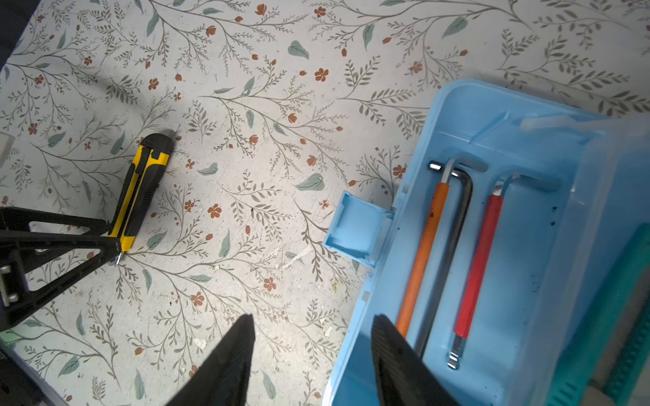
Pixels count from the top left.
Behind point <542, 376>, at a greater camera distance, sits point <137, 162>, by 160 mm.
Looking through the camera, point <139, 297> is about 275 mm away.
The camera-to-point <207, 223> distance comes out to 274 mm.
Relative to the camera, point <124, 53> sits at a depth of 334 mm.
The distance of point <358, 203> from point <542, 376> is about 141 mm.
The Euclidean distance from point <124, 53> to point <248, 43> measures 194 mm.
